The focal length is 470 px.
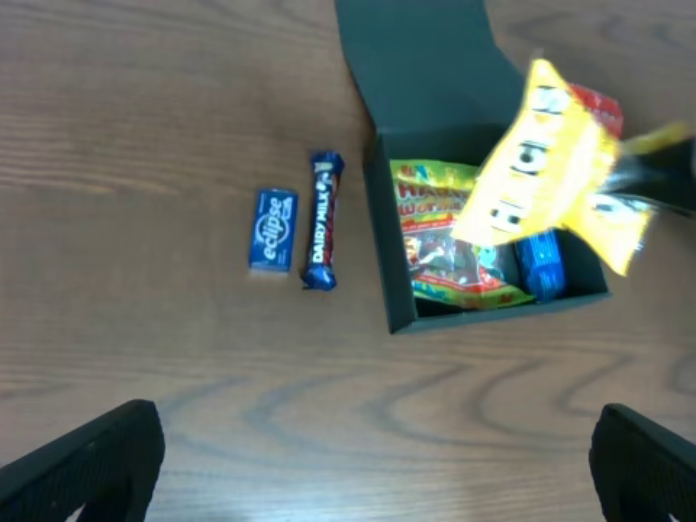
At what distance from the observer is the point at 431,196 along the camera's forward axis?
490 mm

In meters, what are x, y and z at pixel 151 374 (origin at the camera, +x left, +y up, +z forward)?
(0.175, -0.102, 0.430)

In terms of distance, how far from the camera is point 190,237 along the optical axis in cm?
46.9

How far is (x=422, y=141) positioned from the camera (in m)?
0.462

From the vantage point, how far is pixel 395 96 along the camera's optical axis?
0.485 metres

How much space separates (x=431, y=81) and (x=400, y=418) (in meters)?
0.355

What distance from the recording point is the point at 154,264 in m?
0.457

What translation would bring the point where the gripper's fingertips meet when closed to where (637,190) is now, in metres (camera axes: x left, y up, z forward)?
(-0.168, 0.076, 0.174)

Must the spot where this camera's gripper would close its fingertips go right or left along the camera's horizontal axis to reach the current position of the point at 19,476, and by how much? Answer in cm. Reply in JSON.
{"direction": "left", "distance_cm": 4.8}

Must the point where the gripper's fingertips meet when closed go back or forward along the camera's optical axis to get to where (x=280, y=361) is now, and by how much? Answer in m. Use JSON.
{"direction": "forward", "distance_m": 0.353}

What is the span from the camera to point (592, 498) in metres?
0.452

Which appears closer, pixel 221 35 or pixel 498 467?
pixel 498 467

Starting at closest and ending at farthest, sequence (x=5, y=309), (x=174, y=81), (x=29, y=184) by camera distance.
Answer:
(x=5, y=309), (x=29, y=184), (x=174, y=81)

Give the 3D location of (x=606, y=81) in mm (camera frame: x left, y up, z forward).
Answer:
(-345, 239, 605)

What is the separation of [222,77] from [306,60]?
97mm

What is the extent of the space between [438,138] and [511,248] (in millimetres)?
144

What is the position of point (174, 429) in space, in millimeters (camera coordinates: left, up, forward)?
(151, -148, 420)

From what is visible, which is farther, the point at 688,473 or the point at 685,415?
the point at 685,415

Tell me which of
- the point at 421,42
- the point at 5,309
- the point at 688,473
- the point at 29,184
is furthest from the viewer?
the point at 421,42

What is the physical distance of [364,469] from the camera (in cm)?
43.2

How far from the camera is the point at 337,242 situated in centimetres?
48.8

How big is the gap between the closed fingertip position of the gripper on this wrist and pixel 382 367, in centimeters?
37.2

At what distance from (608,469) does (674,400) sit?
0.523 meters

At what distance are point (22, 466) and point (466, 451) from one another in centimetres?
44.1

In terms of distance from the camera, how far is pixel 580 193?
0.277 m

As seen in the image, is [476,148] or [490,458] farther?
[476,148]

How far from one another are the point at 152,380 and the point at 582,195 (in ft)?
1.245
